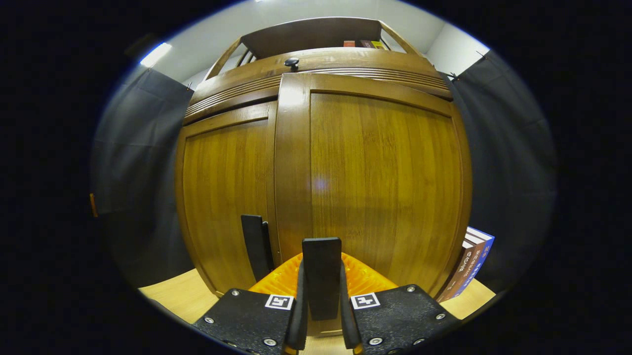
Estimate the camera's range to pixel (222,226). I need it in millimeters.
207 mm.
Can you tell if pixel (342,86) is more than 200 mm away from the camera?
Nope.
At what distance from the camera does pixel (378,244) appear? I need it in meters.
0.160 m.
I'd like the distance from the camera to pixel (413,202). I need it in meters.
0.159 m.
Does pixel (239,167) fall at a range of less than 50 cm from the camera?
Yep.
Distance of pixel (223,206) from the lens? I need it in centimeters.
20.6 cm.
